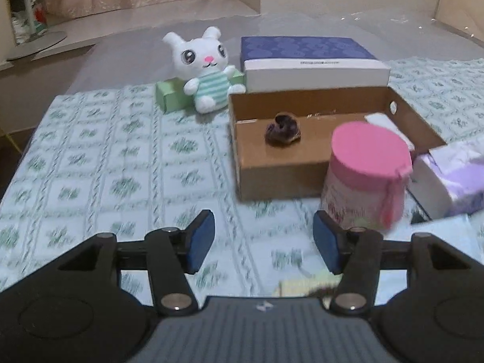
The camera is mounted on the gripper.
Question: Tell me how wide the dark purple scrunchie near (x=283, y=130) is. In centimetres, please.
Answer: Roughly 6.1 cm.

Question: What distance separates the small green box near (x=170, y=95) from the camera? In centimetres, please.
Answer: Roughly 58.7 cm.

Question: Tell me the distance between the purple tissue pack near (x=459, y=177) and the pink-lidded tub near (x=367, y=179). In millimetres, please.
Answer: Roughly 187 mm.

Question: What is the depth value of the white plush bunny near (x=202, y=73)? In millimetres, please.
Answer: Roughly 563 mm.

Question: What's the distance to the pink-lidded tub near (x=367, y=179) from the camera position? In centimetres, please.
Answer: Roughly 27.9 cm.

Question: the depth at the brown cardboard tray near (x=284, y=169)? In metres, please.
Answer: Roughly 0.379 m.

